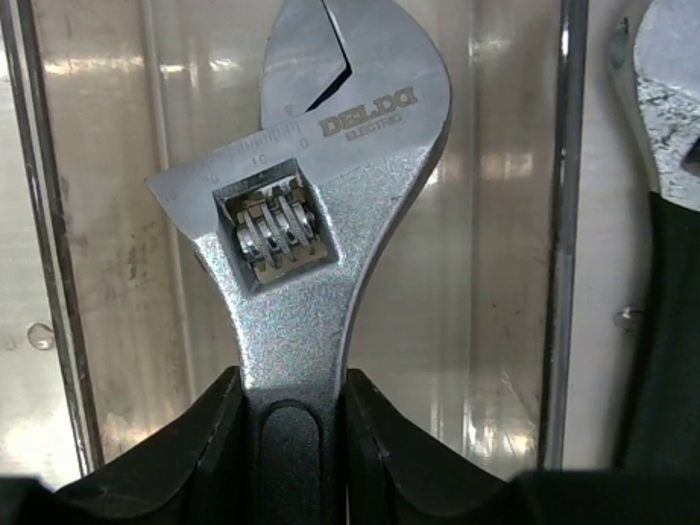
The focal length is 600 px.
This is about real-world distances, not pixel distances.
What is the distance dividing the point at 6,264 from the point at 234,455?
9.3 centimetres

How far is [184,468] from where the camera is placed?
8.0 cm

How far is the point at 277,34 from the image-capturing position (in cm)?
12.9

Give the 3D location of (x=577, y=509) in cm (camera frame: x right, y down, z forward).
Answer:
(1.2, 1.3, 3.3)

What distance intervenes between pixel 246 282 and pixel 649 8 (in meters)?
0.103

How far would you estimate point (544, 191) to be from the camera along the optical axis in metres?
0.151

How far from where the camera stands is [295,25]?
0.423ft

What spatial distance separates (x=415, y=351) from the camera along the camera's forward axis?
0.160 m

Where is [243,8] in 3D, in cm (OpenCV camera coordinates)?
(-2.5, -5.9, 14.1)

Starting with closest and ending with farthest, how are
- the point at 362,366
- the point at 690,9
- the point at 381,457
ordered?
the point at 381,457 → the point at 690,9 → the point at 362,366

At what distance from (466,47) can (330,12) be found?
0.113ft

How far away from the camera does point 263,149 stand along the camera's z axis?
122mm

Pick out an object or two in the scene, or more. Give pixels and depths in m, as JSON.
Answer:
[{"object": "black-handled spanner", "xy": [685, 238], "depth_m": 0.148}, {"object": "silver adjustable spanner", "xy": [321, 208], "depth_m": 0.119}]

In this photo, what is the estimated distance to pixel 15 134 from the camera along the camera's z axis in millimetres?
145

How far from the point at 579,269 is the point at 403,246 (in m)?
0.045

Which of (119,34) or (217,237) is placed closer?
(217,237)

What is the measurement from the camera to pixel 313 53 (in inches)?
5.03

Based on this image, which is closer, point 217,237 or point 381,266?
point 217,237
